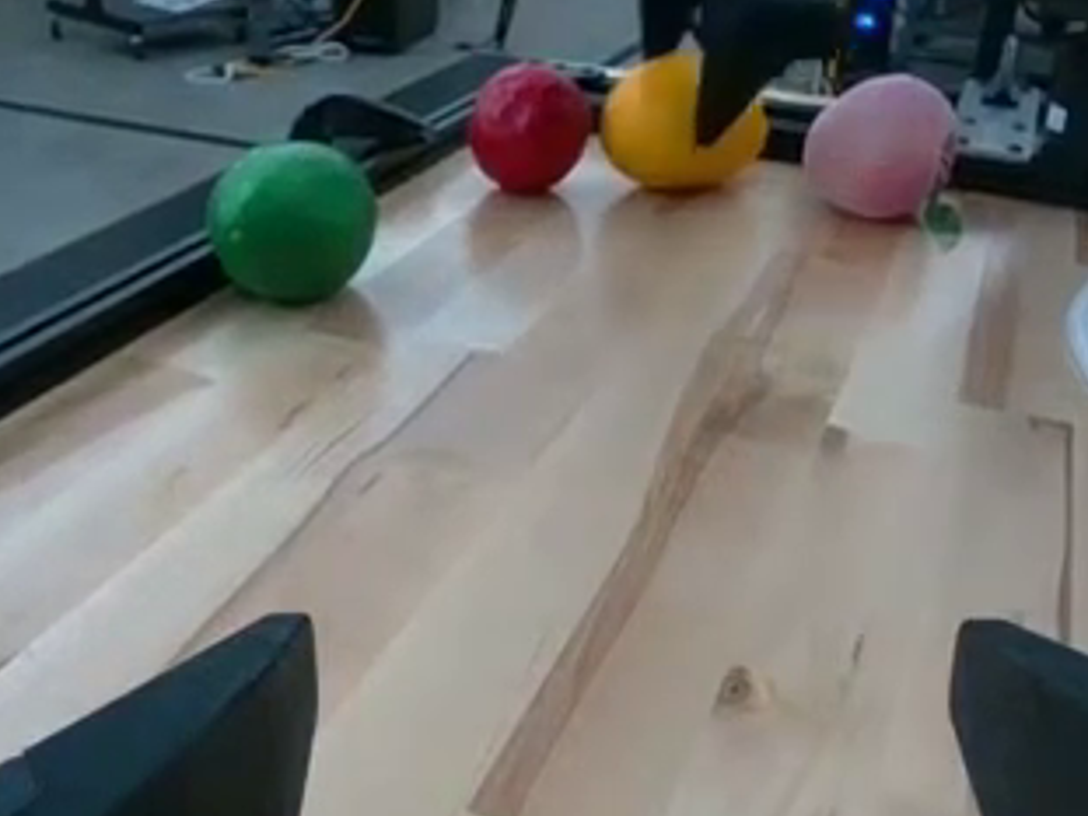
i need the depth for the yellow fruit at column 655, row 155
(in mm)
I'd say 623 mm.
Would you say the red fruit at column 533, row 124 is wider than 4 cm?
Yes.
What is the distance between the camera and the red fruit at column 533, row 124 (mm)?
The red fruit at column 533, row 124 sits about 604 mm away.
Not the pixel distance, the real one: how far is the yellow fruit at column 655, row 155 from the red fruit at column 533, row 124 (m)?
approx 0.071 m
